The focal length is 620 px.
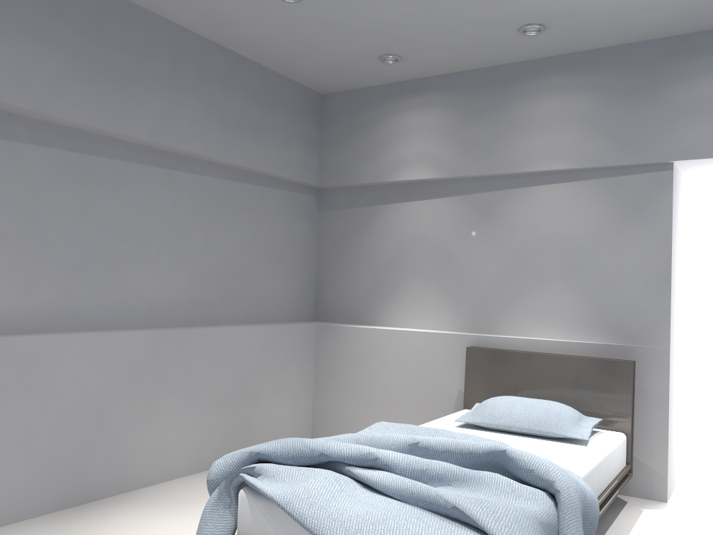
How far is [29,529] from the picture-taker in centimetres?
291

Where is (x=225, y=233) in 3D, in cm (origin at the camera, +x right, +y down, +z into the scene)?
(-90, -24, 426)

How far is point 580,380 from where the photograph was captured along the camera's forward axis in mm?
3688

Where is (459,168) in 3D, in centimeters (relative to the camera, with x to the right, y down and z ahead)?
(73, -69, 435)

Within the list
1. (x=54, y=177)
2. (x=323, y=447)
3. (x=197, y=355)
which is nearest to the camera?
(x=323, y=447)

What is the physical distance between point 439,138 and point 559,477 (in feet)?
9.16

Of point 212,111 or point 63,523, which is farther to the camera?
point 212,111

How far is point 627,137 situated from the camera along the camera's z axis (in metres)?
3.78

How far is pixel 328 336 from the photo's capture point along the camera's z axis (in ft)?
15.4

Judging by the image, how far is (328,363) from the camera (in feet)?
15.4

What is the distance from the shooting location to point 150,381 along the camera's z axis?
3.58m

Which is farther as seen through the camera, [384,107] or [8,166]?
[384,107]

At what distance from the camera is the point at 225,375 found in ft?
13.2

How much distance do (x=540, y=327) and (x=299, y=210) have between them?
206cm

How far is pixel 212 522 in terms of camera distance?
2.38 meters

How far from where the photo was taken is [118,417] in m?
3.42

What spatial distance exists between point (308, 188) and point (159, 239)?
154cm

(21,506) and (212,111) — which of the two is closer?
(21,506)

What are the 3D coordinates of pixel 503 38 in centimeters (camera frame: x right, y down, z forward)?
(90, -141, 379)

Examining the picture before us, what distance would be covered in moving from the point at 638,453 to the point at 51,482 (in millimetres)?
3271

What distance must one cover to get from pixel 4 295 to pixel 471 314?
2855 mm

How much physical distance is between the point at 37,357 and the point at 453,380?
101 inches

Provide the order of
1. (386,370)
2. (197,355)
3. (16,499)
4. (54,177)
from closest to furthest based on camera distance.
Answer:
(16,499) → (54,177) → (197,355) → (386,370)
